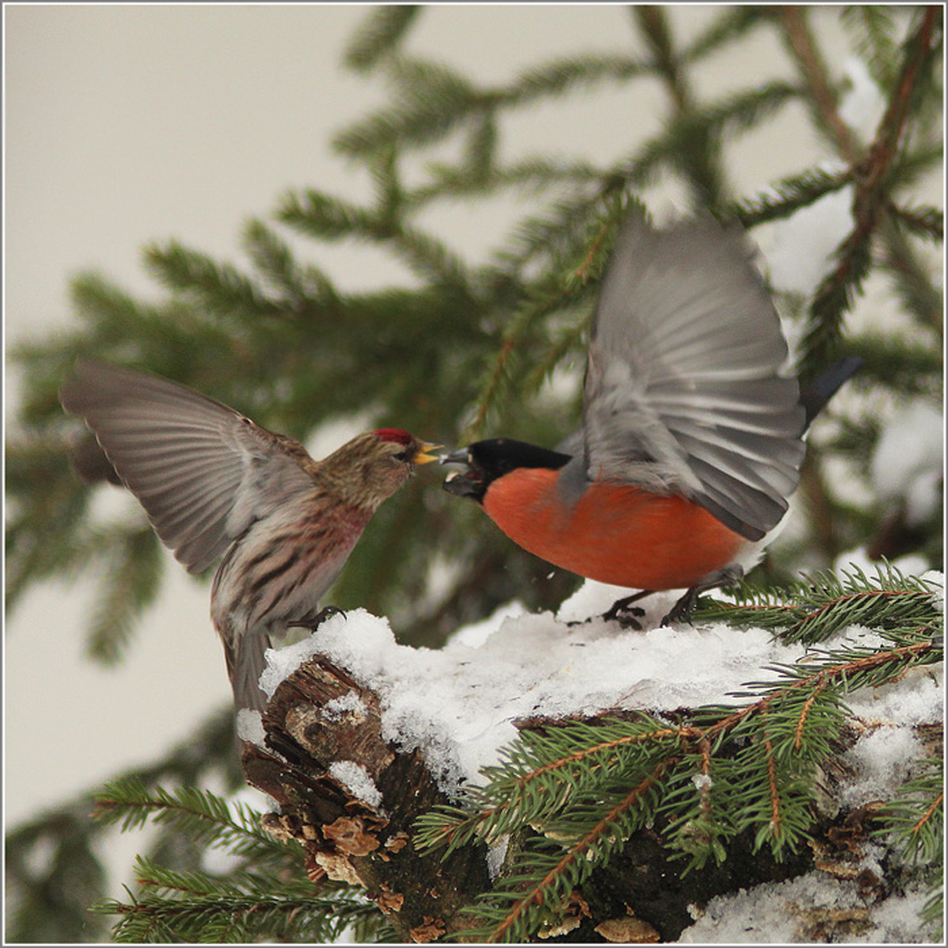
Query: What distance is the redpoll bird at [241, 500] from the camera at? Round it. Answer in a sentence.
Result: It's 0.54 m away.
